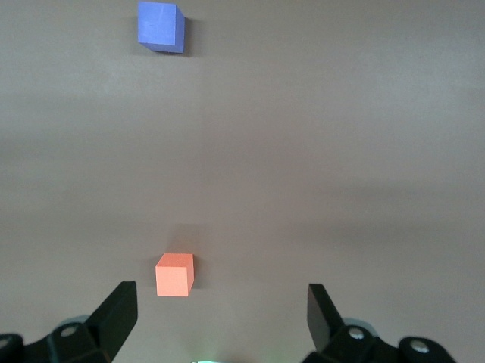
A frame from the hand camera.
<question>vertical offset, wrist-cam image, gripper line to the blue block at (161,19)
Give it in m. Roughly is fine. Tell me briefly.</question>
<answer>You need 0.28 meters up.</answer>
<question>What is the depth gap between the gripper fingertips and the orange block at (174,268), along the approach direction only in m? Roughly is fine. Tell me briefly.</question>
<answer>0.38 meters from the fingertips.</answer>
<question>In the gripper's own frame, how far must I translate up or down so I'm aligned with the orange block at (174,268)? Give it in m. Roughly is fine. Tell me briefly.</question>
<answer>Go 0.15 meters down.</answer>
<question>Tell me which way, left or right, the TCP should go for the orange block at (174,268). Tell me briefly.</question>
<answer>Left, as far as I can tell.</answer>
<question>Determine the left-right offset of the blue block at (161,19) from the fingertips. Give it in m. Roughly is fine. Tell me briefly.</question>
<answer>For the blue block at (161,19): 0.12 meters left.</answer>
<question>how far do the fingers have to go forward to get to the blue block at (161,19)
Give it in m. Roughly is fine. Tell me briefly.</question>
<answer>Around 0.33 meters to go.</answer>
